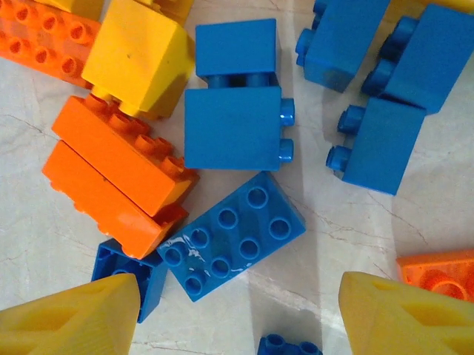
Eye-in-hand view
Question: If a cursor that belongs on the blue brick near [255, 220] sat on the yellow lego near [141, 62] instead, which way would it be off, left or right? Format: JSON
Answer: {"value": "left"}

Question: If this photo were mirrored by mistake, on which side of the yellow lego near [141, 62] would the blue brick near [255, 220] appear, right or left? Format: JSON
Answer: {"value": "left"}

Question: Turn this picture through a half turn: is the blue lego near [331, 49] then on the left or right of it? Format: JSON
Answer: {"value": "left"}

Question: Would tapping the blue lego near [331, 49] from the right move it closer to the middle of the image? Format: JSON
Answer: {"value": "yes"}

